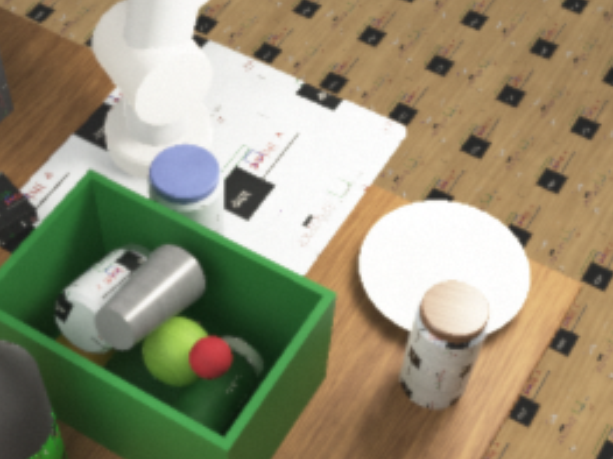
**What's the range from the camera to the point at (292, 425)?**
3.7 feet.

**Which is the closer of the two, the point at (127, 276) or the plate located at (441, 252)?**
The point at (127, 276).

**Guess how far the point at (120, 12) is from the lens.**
4.1 feet.

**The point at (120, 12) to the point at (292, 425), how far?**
1.7 feet.

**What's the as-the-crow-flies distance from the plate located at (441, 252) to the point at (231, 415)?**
1.1 feet.

